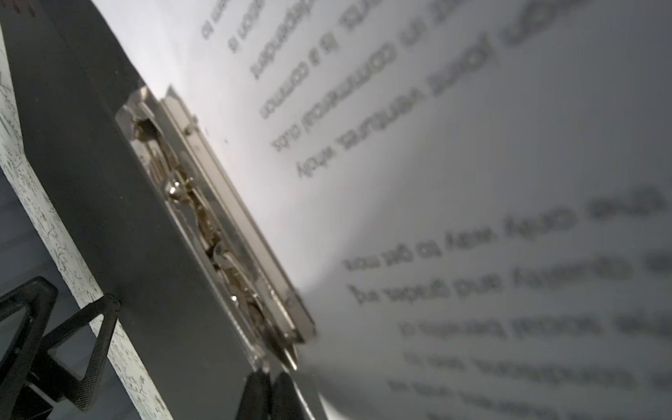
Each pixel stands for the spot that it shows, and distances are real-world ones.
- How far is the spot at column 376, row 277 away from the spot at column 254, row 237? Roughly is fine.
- About 34 millimetres apart.
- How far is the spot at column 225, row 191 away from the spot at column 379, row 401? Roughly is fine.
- About 62 millimetres apart.
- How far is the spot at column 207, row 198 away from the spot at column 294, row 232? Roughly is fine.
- About 28 millimetres apart.
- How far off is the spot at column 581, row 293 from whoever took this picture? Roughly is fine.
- Around 49 millimetres.
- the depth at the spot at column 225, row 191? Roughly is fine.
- Roughly 82 millimetres from the viewpoint.
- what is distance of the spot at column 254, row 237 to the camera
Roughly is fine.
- The depth is 84 millimetres.
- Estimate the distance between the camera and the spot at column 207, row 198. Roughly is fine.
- I'd say 85 millimetres.
